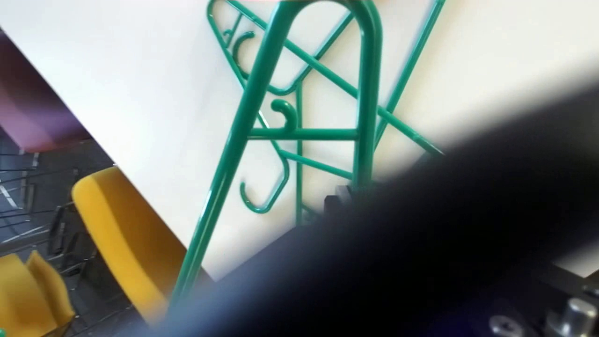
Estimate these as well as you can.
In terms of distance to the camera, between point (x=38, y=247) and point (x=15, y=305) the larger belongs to point (x=38, y=247).
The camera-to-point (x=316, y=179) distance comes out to 16 inches.
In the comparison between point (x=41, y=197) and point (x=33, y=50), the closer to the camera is point (x=33, y=50).
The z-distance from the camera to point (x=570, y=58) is 11 inches.
